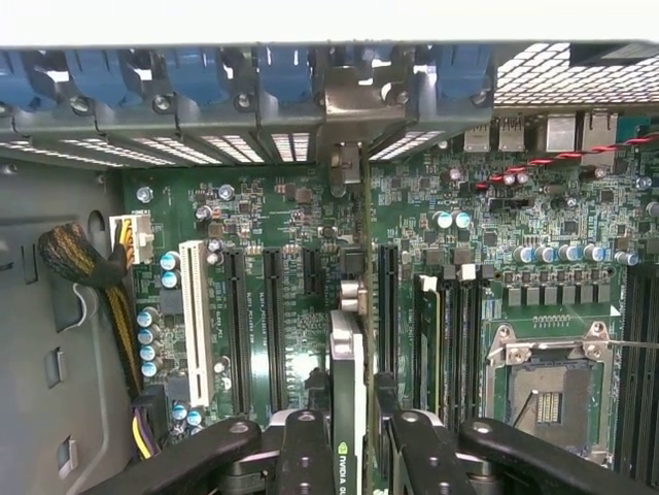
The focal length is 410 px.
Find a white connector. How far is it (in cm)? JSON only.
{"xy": [193, 250], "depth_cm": 20.1}
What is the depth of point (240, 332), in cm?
22.0
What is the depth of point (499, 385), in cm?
23.3
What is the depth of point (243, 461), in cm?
9.3
